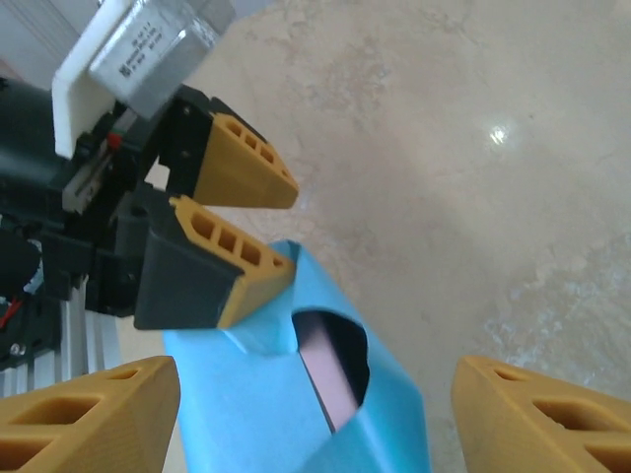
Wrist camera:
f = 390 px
- For the surface at [462, 58] and the pink gift box @ [329, 379], which is farther from the camera? Format: JSON
- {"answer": "surface at [462, 58]"}
- Can you tell if the surface at [120, 114] is closer to the camera than the surface at [521, 412]? Format: JSON
- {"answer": false}
- Could you work out the distance between the surface at [289, 374] and the surface at [192, 246] in cm? Roughly is fine. Format: JSON
- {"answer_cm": 7}
- Say the depth of the surface at [380, 310]. In cm, please. Roughly is fine. Format: JSON
- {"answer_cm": 31}
- Find the distance between the surface at [192, 246] and the camera. In cm, please. Roughly is fine. Format: JSON
- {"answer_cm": 14}
- Please tell me the depth of the surface at [289, 374] as seen from the camera. In cm, please. Roughly is fine. Format: JSON
- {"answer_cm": 16}
